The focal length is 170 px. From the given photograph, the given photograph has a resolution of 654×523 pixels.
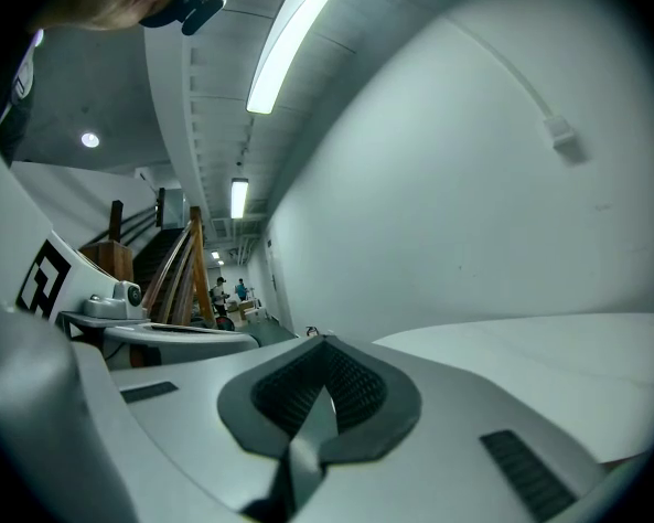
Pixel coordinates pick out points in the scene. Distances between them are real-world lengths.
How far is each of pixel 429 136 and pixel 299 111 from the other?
4.365 feet

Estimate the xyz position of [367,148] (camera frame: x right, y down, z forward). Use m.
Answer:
(0.242, -0.676, 0.862)

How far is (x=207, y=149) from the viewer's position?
4.509 feet

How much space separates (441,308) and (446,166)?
0.619 metres

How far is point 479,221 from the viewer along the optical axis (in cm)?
47.4

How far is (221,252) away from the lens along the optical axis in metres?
4.061

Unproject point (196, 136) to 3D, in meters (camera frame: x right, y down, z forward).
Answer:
(-1.288, -1.215, 1.147)

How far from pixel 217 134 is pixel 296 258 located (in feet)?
5.411

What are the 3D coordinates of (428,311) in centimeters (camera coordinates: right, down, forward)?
(48.9, 24.6, 71.4)

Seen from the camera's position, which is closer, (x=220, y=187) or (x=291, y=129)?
(x=291, y=129)

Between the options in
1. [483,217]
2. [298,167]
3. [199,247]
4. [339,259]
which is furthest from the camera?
[199,247]

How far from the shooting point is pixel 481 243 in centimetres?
48.1

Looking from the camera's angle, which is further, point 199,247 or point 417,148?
point 199,247

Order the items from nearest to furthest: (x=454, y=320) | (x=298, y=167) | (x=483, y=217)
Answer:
(x=483, y=217) < (x=454, y=320) < (x=298, y=167)

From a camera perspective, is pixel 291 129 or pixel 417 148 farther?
pixel 291 129

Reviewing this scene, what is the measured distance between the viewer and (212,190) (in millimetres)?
2137

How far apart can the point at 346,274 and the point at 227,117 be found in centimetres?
175.8

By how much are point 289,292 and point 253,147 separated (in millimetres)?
2045

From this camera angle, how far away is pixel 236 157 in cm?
165.4

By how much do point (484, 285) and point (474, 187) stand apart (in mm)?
373

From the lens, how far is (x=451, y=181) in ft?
1.744

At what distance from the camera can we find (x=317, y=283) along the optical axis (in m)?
1.692

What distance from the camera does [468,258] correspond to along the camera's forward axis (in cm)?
53.2
